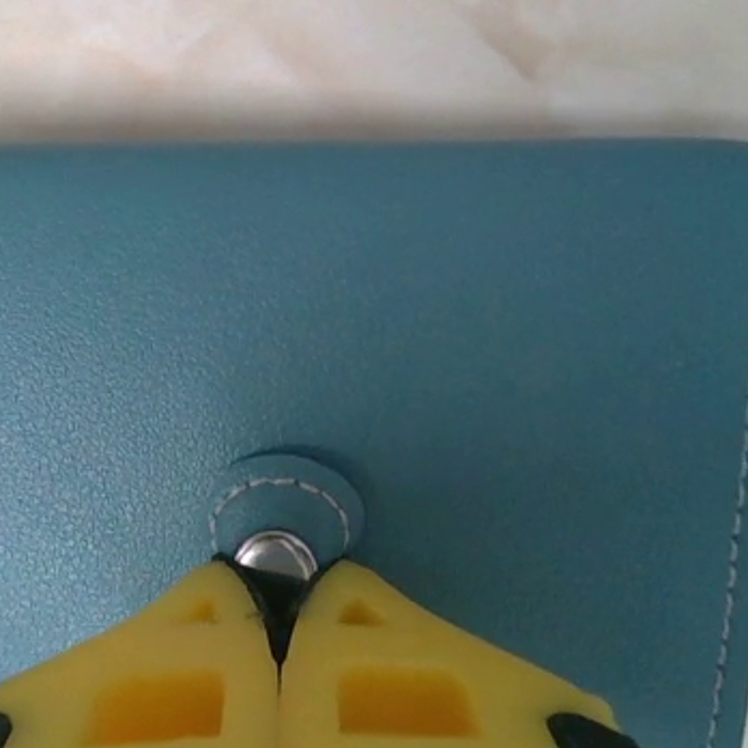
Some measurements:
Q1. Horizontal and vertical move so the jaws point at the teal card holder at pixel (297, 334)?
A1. right: 0.2 centimetres / up: 2.9 centimetres

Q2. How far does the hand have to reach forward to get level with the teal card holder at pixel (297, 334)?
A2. 1.4 centimetres

